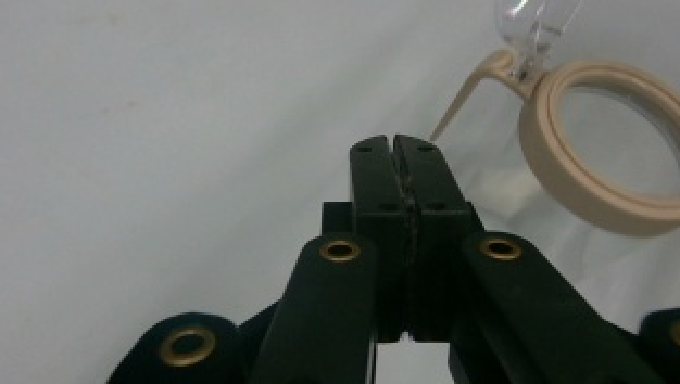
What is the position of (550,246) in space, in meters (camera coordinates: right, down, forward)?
(0.119, 0.031, 0.263)

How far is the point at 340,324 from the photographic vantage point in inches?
2.42

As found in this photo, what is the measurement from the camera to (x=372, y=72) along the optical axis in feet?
1.016

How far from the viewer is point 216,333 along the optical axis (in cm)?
6.2

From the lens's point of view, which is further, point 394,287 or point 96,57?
point 96,57

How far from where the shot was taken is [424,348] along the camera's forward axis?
225 millimetres

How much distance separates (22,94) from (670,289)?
37.7 cm

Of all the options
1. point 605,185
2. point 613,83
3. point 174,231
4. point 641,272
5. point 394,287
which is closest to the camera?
point 394,287

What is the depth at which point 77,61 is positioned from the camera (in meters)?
0.277

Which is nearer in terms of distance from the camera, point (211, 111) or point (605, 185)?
point (605, 185)

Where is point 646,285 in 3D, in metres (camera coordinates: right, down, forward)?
(0.173, 0.053, 0.260)

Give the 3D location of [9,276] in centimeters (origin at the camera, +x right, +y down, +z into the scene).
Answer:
(-14.6, 3.7, 21.3)

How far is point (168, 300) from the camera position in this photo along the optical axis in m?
0.218

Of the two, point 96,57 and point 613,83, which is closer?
point 613,83

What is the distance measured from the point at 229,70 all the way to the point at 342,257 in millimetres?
241

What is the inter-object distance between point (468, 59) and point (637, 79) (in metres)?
0.140

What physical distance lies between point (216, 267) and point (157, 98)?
110mm

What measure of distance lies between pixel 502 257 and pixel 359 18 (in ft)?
0.964

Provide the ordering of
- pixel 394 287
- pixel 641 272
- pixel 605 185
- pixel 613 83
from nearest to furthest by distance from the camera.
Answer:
pixel 394 287 → pixel 605 185 → pixel 613 83 → pixel 641 272

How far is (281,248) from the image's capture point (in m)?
0.239

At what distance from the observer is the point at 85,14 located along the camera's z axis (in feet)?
0.974

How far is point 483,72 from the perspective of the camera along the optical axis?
0.672 ft

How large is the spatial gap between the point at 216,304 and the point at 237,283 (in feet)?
0.046
